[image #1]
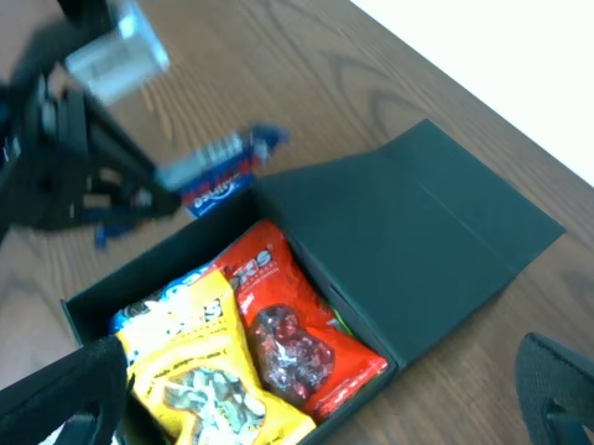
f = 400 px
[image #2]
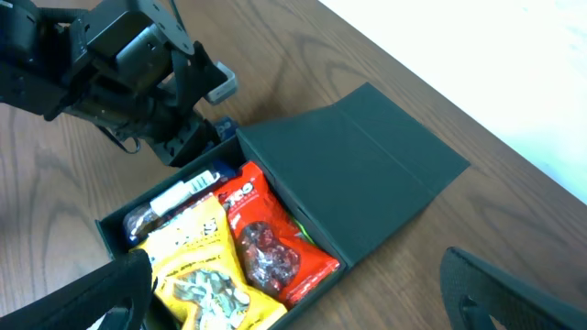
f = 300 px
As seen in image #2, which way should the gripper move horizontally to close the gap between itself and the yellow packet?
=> left
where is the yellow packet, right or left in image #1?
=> left
